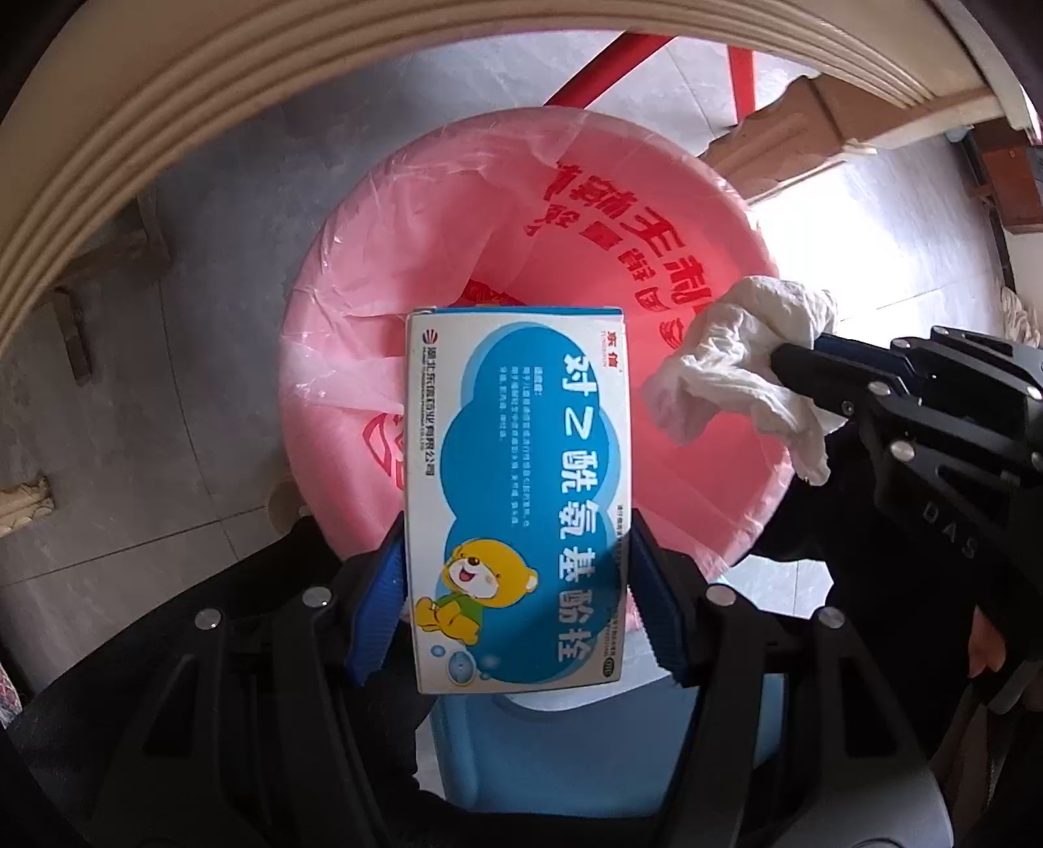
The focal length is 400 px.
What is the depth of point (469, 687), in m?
0.096
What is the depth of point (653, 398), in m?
0.132
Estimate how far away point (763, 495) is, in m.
0.183
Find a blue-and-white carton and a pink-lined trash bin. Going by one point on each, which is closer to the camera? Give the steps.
Blue-and-white carton: at (519, 398), depth ~ 10.2 cm
Pink-lined trash bin: at (548, 204), depth ~ 21.0 cm
Comparison: 10.2 < 21.0
Closer to the camera: blue-and-white carton
